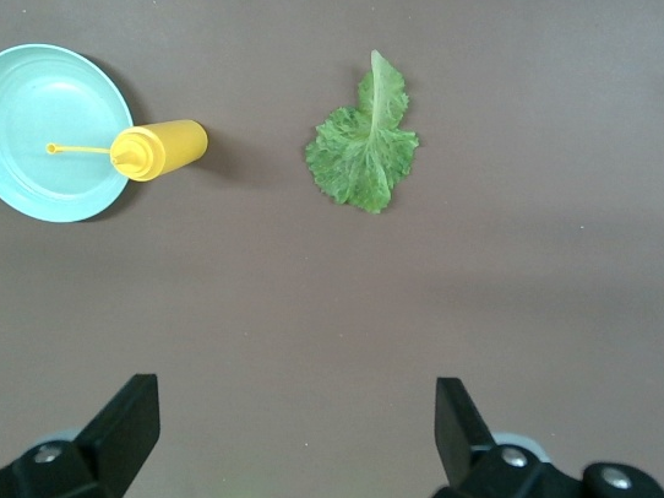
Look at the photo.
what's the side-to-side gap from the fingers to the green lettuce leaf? Right 0.043 metres
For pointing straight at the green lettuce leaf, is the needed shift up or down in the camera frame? Up
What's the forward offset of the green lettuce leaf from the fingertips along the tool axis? 0.379 metres
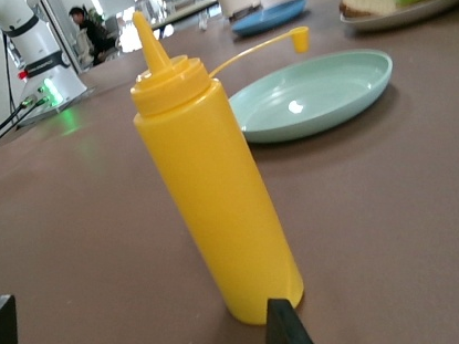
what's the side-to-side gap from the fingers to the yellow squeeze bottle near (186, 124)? Right 0.017 metres
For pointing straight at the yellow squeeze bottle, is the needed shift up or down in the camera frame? Up
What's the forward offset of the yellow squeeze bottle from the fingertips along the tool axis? 0.038 metres
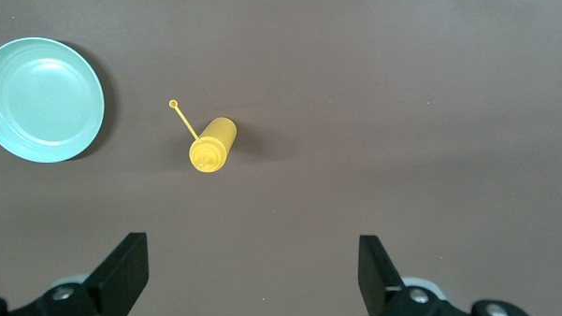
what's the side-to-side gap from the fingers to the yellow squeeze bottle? Left 0.074 metres
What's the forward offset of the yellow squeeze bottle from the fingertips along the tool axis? 0.289 metres
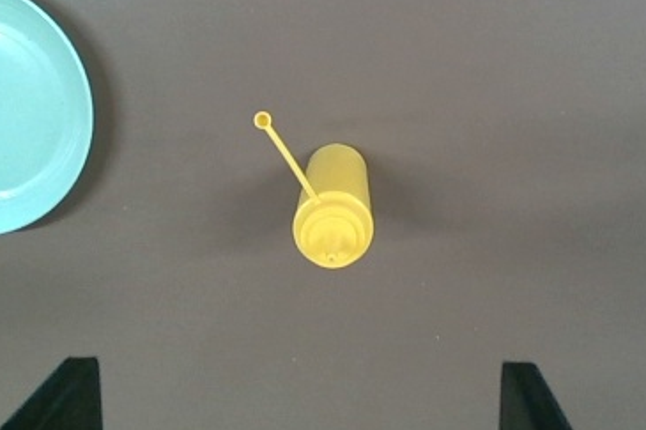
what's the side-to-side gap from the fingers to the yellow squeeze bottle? Right 0.003 metres
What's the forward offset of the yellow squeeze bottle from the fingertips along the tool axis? 0.232 metres
